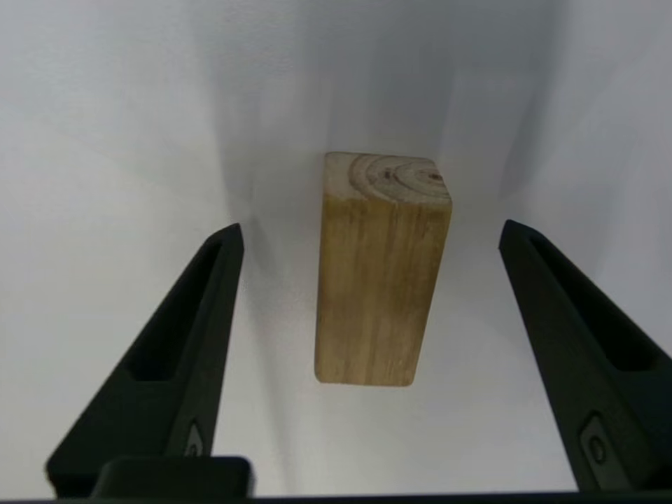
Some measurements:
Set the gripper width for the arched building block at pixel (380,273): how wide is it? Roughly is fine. It measures about 1 in.
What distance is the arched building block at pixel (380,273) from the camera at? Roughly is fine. Maybe 4 in.
